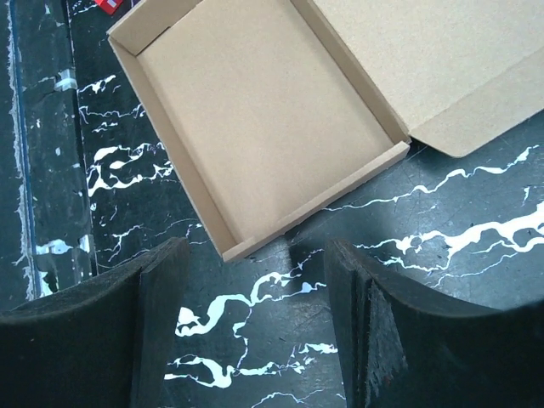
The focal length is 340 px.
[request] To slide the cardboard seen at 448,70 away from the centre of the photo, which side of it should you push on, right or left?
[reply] left
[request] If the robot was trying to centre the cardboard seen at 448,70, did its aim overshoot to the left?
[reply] yes
